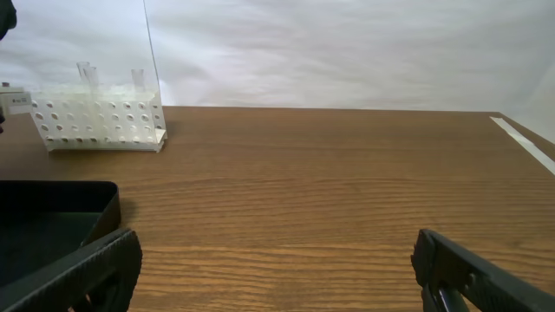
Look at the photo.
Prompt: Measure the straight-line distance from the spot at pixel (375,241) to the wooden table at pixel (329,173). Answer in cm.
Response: approx. 13.1cm

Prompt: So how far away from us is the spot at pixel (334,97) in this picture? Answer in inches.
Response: approx. 24.6in

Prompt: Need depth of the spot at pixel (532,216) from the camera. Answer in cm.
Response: approx. 36.3cm

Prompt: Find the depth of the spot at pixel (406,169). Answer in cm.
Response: approx. 44.4cm

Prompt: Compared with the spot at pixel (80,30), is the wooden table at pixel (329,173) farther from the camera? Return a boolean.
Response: false

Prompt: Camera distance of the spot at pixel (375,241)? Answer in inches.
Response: approx. 12.6in

